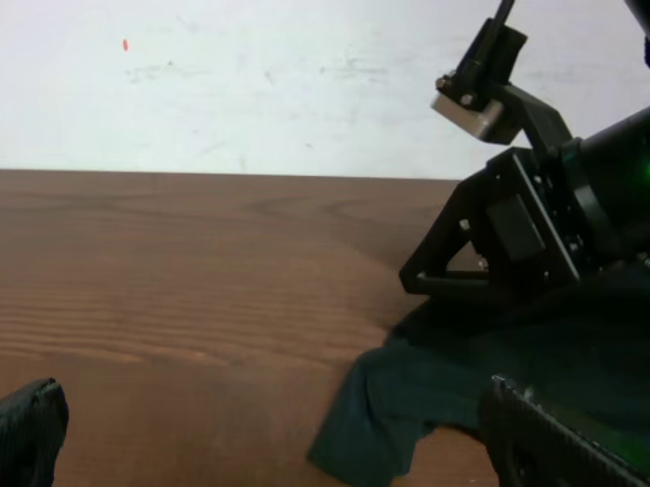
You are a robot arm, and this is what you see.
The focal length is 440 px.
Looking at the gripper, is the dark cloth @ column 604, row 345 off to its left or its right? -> That's right.
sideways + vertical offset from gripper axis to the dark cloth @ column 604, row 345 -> It's 253 millimeters right and 145 millimeters down in the gripper's frame.
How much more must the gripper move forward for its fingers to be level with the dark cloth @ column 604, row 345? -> About 196 millimeters along the axis.
